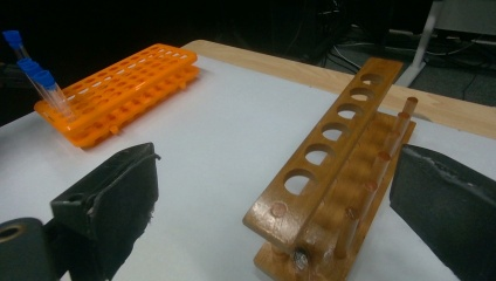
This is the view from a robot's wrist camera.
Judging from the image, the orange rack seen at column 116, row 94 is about 23.2 cm long.
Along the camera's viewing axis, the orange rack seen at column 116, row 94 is 38.4 cm out.
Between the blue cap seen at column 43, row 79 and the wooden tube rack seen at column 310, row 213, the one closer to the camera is the wooden tube rack.
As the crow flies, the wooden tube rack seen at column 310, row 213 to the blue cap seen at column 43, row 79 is 33.2 cm.
